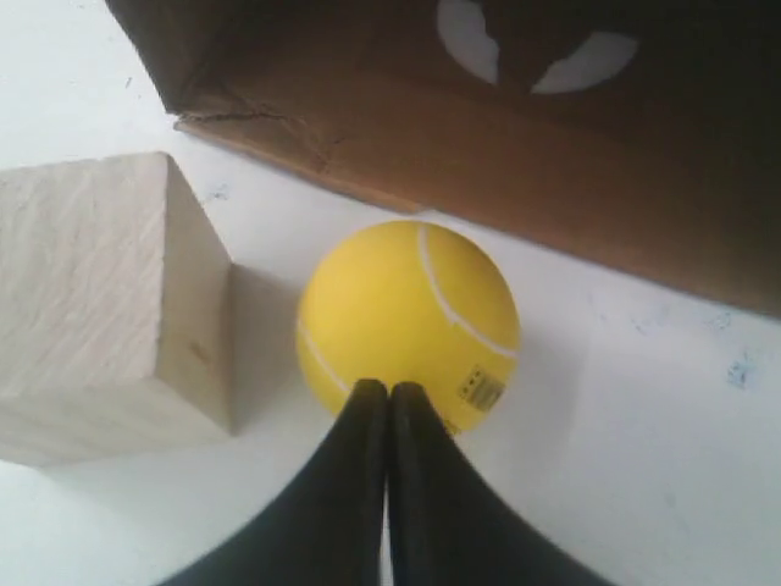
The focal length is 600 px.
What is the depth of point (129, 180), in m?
0.15
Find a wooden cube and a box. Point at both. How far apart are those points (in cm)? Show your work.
Wooden cube: at (115, 263), depth ≈ 14.0 cm
Box: at (405, 104), depth ≈ 23.9 cm
Offset in the image plane ≈ 9.5 cm
Depth offset = 23.9 - 14.0 = 9.9 cm
Distance = sqrt(offset in the image plane^2 + depth offset^2) = sqrt(9.5^2 + 9.9^2) = 13.7 cm
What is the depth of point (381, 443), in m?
0.09
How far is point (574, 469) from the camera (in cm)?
17.4
